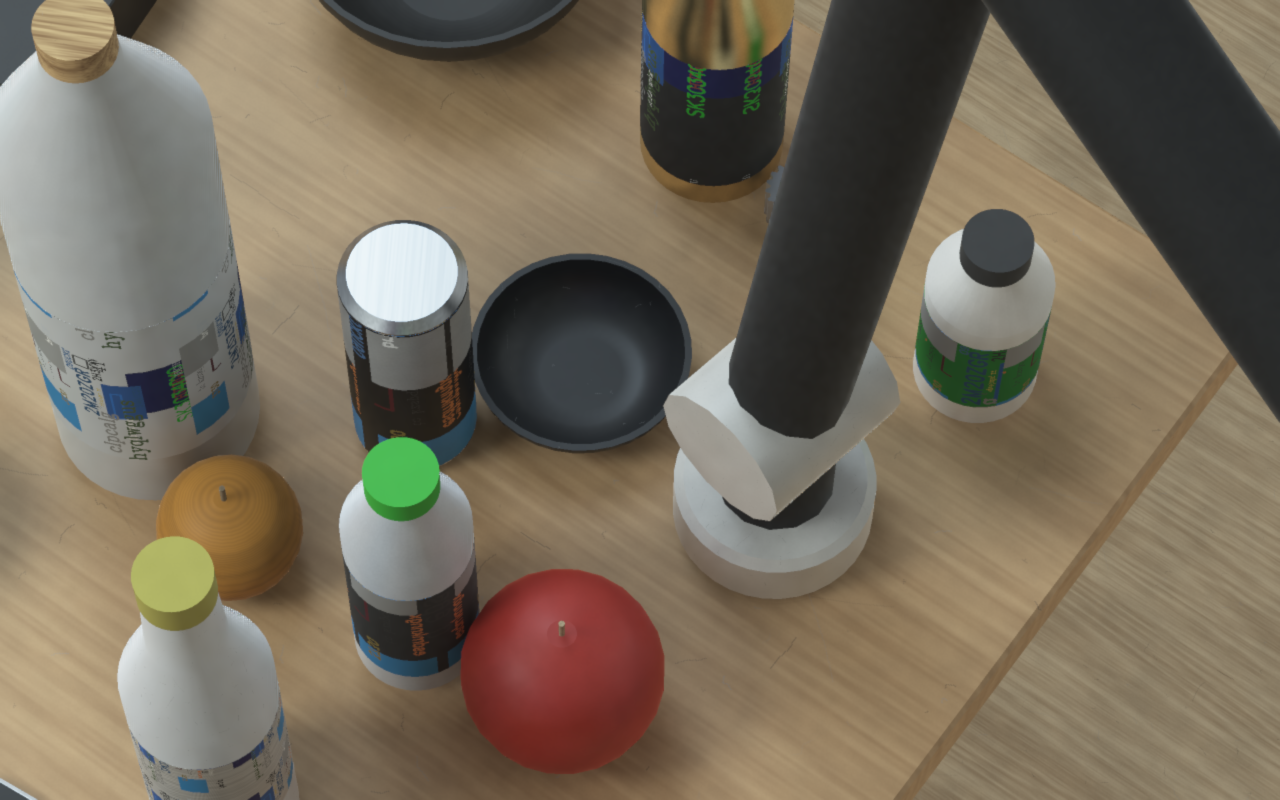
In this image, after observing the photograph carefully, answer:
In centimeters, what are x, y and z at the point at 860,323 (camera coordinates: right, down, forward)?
(8.2, -2.8, 147.8)

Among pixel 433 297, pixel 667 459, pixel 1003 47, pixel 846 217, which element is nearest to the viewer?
pixel 846 217

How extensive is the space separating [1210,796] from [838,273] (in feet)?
3.643

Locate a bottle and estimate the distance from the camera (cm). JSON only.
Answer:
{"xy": [200, 687], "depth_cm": 147.9}

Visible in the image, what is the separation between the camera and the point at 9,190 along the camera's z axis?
1495 millimetres

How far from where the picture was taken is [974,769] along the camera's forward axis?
8.090 ft

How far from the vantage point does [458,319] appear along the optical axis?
1605 mm

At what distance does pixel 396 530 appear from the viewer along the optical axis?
154.6 centimetres

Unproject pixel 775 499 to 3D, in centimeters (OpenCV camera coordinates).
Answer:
(5.4, 4.0, 158.1)

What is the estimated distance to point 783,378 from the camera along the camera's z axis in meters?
1.523

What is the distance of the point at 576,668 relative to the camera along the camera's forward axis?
158.5 cm

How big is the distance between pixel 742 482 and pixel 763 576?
7.5cm

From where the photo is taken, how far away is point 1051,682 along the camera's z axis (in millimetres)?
2492

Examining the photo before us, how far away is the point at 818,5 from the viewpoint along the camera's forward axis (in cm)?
271.6

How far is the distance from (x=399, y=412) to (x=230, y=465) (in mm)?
74

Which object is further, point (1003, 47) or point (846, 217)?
point (1003, 47)

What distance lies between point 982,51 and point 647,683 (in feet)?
3.863
